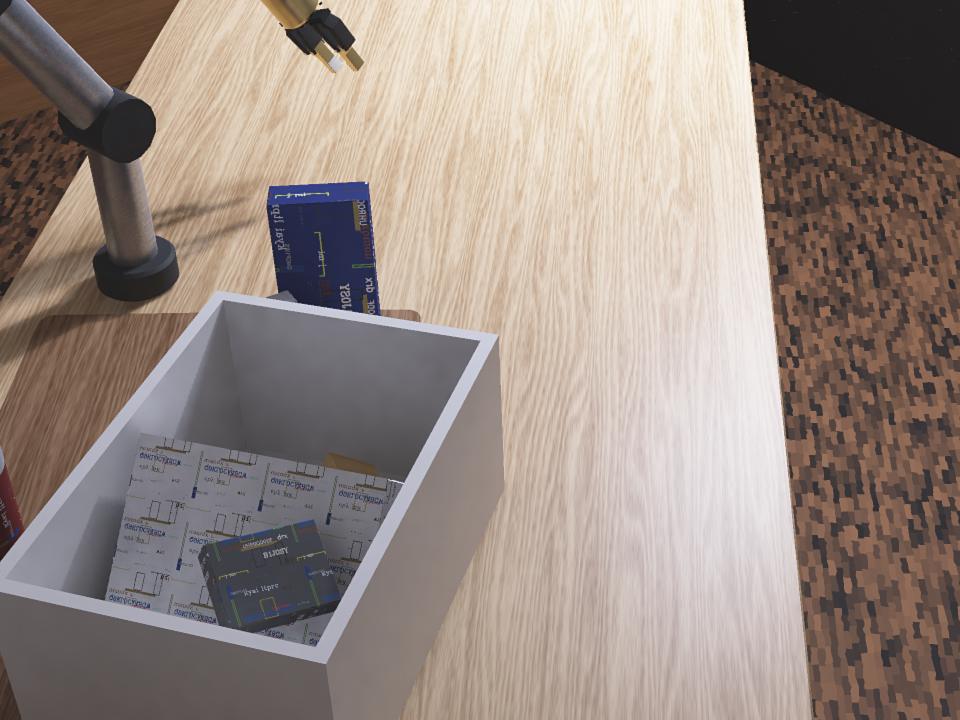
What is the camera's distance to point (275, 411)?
1.426 metres

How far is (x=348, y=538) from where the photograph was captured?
1.172m

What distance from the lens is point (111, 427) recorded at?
1228mm

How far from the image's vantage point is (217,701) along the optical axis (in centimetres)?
108.2

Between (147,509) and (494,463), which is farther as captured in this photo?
(494,463)

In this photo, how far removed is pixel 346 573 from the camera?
1168mm

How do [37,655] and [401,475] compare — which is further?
[401,475]

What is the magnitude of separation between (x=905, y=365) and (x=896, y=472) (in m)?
0.319

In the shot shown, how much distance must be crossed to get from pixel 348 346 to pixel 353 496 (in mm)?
210

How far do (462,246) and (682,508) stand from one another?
483 mm

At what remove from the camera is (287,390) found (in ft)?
4.612

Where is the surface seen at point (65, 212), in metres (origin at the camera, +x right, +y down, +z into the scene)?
(-0.484, -0.172, 1.830)

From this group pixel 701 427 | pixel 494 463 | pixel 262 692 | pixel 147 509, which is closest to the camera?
pixel 262 692

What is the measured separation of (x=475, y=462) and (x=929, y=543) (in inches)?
59.44

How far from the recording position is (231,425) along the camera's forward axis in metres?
1.424

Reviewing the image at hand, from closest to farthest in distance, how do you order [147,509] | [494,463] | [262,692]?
[262,692], [147,509], [494,463]

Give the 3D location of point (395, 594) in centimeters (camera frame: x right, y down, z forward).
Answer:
(-6.2, 17.1, 114.4)

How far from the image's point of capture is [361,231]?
149.1cm

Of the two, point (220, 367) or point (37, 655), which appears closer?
point (37, 655)

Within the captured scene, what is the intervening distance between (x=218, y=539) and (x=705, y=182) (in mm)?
856

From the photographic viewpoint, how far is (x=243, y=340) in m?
1.387

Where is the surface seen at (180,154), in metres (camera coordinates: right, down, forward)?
(-0.369, -0.253, 1.931)

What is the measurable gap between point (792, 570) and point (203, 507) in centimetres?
49.1
